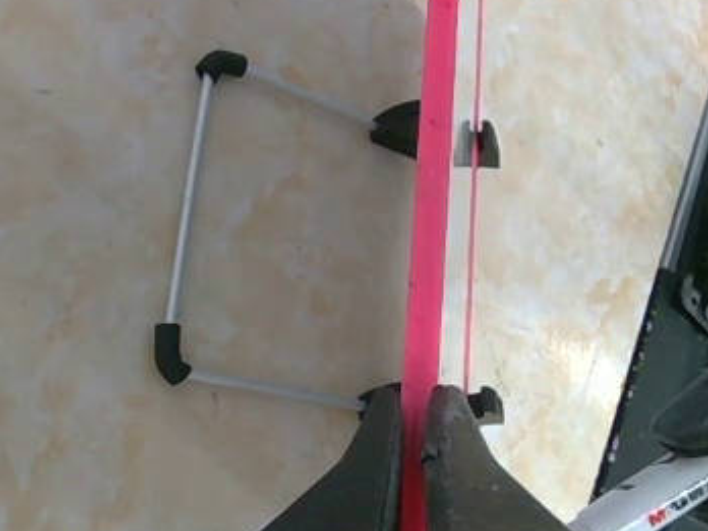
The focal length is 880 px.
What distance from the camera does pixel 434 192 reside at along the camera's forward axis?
16.3cm

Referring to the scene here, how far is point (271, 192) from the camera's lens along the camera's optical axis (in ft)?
1.39

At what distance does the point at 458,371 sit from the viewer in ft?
1.53

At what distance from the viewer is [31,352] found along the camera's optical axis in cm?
34.3

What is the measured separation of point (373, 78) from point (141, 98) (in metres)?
0.14

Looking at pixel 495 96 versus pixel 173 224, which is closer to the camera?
pixel 173 224

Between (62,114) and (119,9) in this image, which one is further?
(119,9)

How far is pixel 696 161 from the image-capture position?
654mm

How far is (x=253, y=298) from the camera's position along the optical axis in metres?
0.41

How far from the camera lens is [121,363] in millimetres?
362

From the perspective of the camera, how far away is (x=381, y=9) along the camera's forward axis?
49.6 centimetres

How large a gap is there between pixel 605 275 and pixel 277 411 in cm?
26.1

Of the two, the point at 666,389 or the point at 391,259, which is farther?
the point at 666,389

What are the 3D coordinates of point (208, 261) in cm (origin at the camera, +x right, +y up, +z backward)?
(-6.4, 0.1, -39.6)

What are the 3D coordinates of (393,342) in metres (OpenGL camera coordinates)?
(0.021, -0.039, -0.445)

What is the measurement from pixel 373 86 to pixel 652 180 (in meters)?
0.25

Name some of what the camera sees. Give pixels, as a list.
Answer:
- folded-out wire stand (184, 241)

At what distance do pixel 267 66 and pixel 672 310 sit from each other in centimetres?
32.7
